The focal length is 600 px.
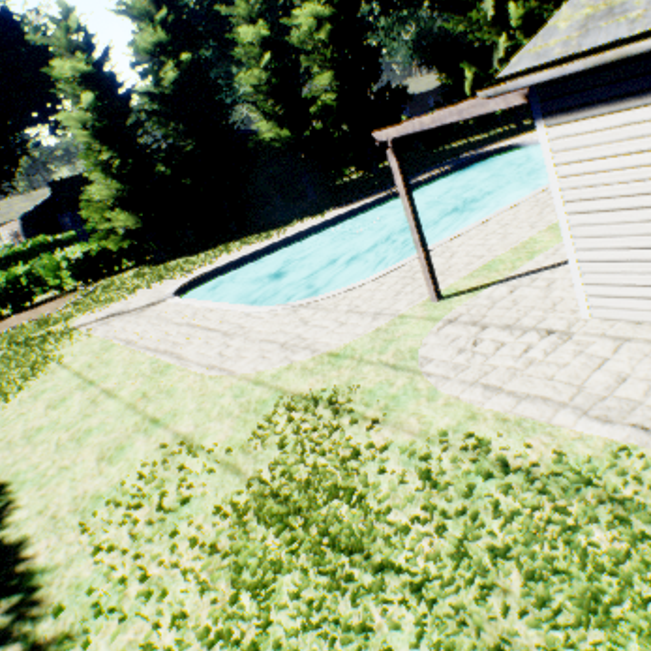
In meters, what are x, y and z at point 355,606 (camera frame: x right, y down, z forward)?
(0.24, 2.13, 4.91)

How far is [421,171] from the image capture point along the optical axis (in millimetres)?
30469

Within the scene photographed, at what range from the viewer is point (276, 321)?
510 inches

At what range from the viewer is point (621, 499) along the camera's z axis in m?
4.91

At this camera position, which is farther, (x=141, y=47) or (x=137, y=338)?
(x=141, y=47)

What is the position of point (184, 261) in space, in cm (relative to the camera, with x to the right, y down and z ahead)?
(-605, -288, 2597)

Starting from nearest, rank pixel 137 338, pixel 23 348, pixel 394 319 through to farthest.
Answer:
1. pixel 394 319
2. pixel 137 338
3. pixel 23 348

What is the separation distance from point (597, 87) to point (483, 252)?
6370 mm

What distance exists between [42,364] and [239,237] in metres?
13.6

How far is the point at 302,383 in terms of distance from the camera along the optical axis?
9.35 metres

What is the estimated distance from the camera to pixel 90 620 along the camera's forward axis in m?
5.86

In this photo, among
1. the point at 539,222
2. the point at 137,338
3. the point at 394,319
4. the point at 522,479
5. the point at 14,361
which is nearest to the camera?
the point at 522,479

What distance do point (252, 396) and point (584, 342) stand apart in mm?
4889

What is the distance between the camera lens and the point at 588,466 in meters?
5.39

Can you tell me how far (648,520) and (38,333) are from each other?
2045 cm

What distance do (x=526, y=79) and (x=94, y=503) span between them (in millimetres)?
7434

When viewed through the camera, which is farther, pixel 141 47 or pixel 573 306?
pixel 141 47

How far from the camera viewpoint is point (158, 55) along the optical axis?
28.6 metres

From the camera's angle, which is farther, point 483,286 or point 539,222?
point 539,222

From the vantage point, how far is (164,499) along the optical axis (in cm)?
745

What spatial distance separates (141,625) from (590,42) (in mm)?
7278

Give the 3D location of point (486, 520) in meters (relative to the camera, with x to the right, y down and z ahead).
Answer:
(1.38, 1.62, 5.29)

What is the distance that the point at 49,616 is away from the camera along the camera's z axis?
20.1 feet
